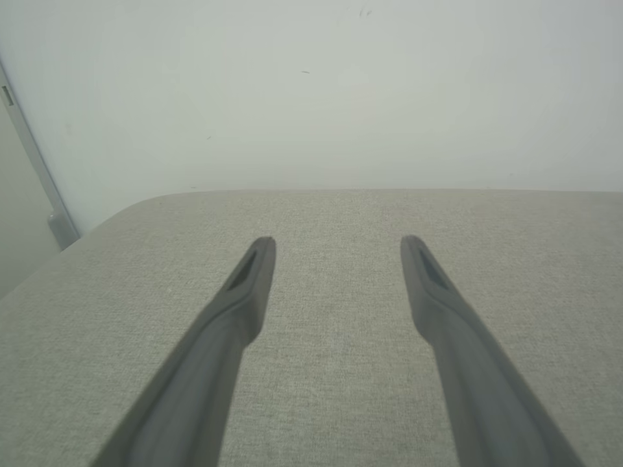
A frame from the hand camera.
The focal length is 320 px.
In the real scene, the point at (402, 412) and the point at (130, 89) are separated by 29.0 inches, point to point.
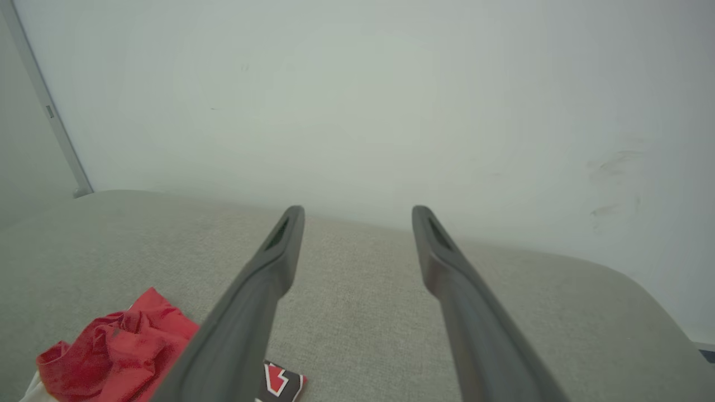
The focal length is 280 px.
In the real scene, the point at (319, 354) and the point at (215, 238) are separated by 10.7 inches, point to point.
